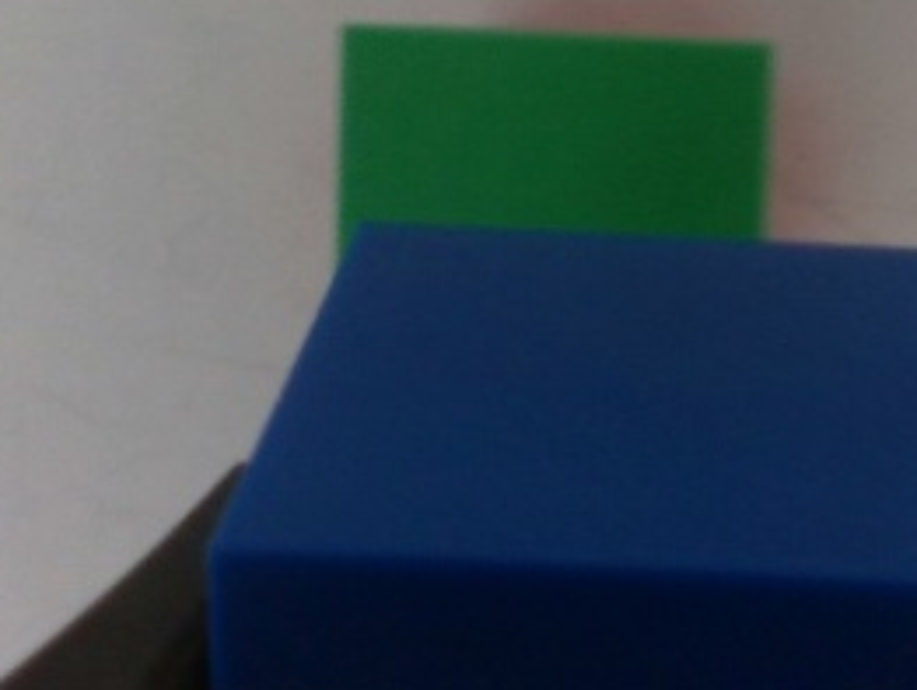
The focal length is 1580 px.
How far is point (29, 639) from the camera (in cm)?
28.7
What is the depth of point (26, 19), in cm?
28.3
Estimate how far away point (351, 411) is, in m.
0.112
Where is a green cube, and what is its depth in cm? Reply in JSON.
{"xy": [530, 131], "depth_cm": 21.1}
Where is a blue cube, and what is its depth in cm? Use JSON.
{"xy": [684, 530], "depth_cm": 9.9}
